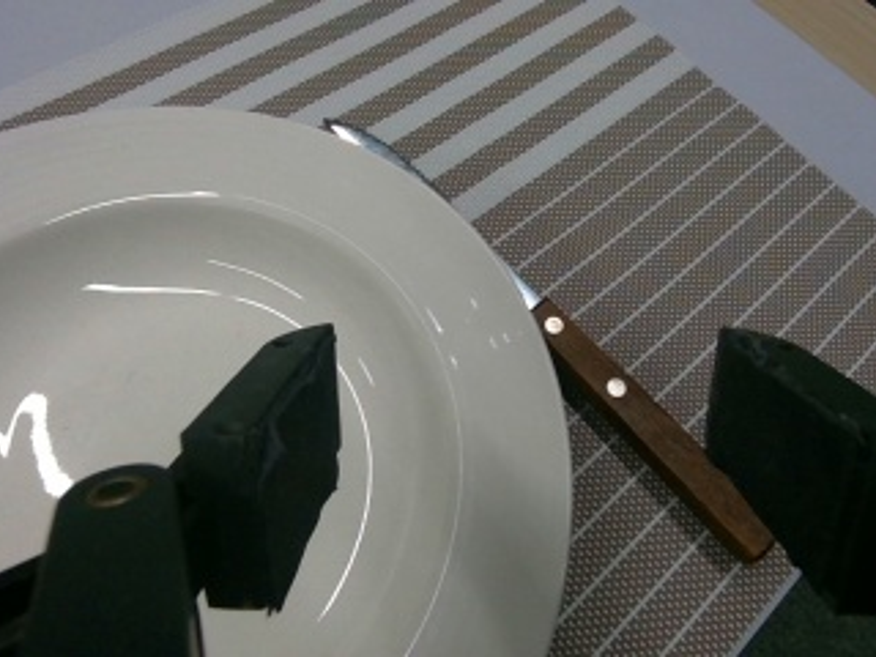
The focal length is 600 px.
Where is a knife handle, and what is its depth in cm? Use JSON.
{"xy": [644, 428], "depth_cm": 17.8}
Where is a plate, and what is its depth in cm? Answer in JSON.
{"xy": [171, 275], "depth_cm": 18.0}
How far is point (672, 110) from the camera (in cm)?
24.4
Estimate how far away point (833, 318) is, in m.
0.213
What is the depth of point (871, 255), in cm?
22.5
